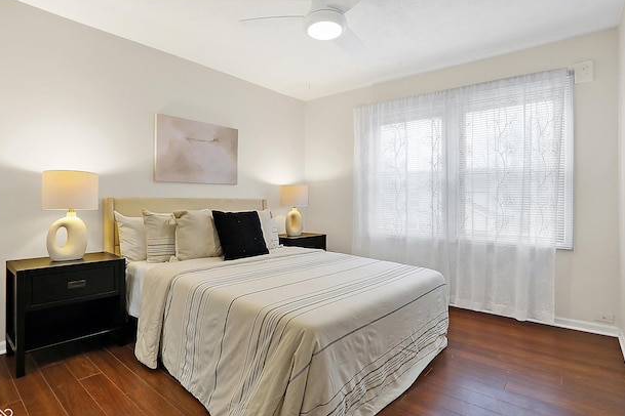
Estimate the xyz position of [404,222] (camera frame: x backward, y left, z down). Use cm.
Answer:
(-380, -104, 17)

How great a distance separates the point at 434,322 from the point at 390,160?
2039mm

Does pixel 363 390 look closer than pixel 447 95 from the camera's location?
Yes

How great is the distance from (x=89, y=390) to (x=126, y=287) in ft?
2.63

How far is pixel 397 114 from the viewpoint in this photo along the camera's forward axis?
3852 mm

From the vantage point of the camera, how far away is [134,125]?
3067 mm

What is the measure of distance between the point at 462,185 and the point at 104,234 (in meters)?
3.36

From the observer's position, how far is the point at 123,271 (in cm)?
249

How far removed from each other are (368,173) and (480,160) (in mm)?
1240

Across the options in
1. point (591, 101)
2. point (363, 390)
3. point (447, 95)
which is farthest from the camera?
point (447, 95)

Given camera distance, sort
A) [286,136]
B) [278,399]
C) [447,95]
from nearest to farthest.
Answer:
1. [278,399]
2. [447,95]
3. [286,136]

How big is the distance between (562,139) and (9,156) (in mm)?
4357

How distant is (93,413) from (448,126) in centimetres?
364

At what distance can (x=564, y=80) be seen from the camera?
290 centimetres

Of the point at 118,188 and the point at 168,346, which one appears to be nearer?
the point at 168,346

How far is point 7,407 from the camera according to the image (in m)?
1.76

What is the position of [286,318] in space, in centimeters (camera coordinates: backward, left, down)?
(-153, 12, 50)

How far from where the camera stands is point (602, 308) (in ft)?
9.19

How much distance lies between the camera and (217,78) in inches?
146

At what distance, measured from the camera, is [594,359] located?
235cm

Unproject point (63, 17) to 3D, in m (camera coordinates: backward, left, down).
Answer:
(-2.63, 1.95, -1.49)

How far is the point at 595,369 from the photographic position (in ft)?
7.23

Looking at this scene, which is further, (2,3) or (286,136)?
(286,136)
